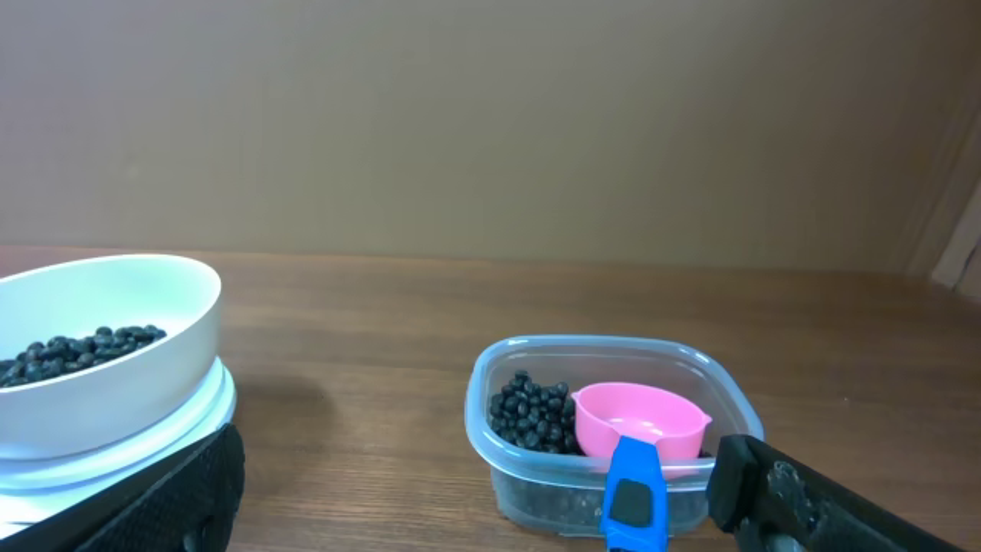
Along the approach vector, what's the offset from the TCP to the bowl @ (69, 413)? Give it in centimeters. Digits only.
12.7

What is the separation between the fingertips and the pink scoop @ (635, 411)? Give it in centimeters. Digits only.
25.2

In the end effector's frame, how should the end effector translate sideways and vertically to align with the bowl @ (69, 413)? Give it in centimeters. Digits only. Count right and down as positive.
-21.4, 9.8

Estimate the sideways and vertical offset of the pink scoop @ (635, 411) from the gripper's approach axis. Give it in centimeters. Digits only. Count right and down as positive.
9.6, 14.3

